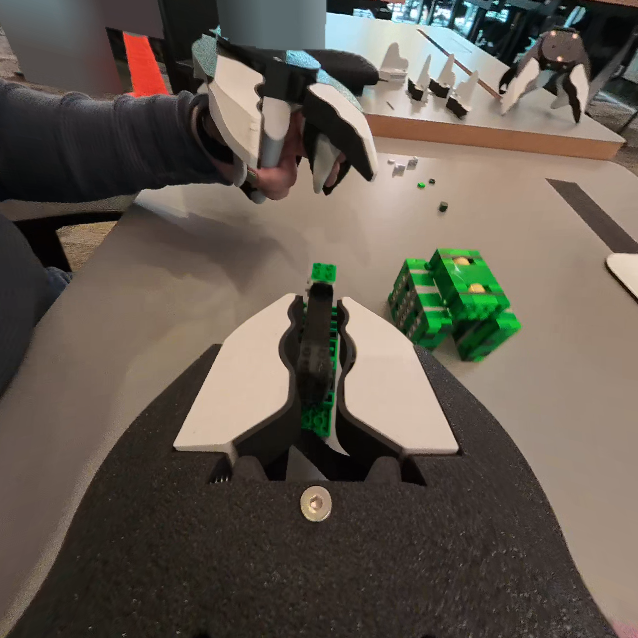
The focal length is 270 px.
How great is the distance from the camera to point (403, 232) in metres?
0.311

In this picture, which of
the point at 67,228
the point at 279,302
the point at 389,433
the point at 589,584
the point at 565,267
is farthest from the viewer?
the point at 67,228

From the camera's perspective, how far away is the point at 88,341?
0.198 meters

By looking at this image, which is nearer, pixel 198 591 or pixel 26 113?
pixel 198 591

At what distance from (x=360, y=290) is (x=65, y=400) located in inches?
9.09

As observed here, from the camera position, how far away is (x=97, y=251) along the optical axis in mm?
252

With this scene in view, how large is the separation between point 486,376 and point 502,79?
27.38 inches

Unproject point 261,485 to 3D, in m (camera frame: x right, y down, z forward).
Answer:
(-0.011, 0.032, 0.052)

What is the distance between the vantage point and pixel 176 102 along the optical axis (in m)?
0.226

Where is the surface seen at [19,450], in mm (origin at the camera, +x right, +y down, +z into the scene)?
(-173, 76, 154)

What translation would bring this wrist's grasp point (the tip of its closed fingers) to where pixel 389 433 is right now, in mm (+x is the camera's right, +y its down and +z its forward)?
(17, 38, -78)

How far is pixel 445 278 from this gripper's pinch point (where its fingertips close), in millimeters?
97

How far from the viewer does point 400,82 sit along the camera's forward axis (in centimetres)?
58.0

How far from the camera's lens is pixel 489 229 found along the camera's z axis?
330 millimetres

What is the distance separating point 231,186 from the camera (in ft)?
1.099

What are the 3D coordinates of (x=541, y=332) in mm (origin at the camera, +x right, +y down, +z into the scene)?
(199, 12, 240)

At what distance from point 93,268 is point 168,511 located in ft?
0.890

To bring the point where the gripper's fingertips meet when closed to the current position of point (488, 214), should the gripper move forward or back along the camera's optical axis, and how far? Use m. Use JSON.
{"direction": "forward", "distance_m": 0.206}

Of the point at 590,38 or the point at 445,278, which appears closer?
the point at 445,278

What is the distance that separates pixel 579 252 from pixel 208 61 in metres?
0.412

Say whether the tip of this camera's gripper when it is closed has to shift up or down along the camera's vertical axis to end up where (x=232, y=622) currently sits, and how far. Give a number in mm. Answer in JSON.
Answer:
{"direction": "down", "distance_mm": 52}

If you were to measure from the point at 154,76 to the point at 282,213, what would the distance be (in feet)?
7.675

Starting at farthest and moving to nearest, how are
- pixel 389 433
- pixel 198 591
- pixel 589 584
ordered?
pixel 589 584
pixel 389 433
pixel 198 591

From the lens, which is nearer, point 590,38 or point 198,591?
point 198,591

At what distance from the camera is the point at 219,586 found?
0.132 ft

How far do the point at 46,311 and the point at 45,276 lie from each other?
0.034m

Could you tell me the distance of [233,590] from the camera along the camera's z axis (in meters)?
0.040
